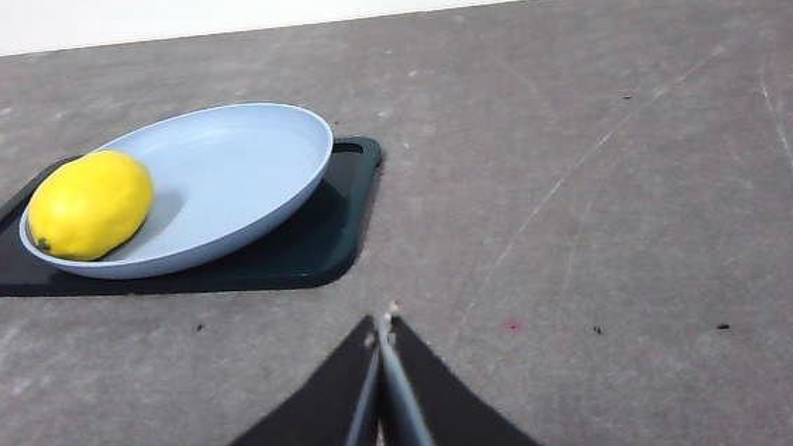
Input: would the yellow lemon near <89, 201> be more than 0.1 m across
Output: No.
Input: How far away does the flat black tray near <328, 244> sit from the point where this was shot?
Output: 36.9 cm.
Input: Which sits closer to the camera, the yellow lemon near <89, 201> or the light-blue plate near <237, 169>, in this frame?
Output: The yellow lemon.
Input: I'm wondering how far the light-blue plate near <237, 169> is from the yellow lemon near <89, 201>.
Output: 11.1 cm.
